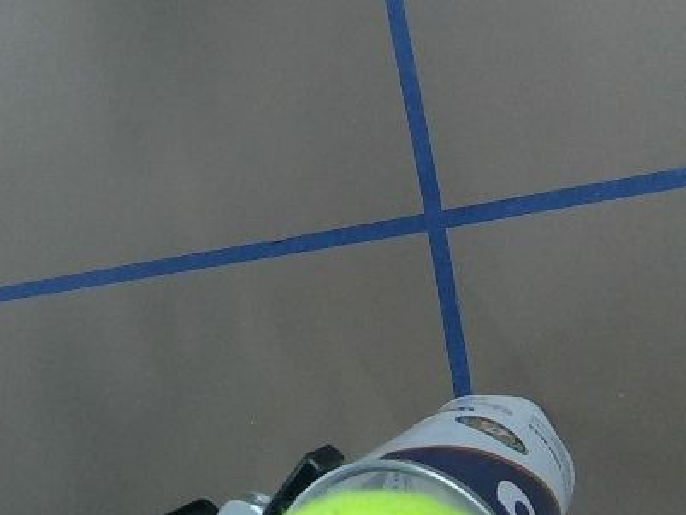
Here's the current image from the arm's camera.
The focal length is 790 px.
<question>How far is point column 638, row 332 from me, looking through this camera? Give it in m.</question>
<answer>0.405 m</answer>
<question>How far do you reckon point column 185, row 266 is from point column 283, row 471? Give it in m.</question>
<answer>0.136 m</answer>
<question>How far from the camera would you say point column 603, row 290 is? Give it in m.</question>
<answer>0.410 m</answer>
<question>Can you tell how far point column 185, row 266 is from the camera? Give it in m.</question>
<answer>0.485 m</answer>
<question>Camera distance of point column 33, row 117? Give it in m.</question>
<answer>0.520 m</answer>
<question>From where this photo was taken, how far away is point column 81, row 235? Give it in m.</question>
<answer>0.509 m</answer>
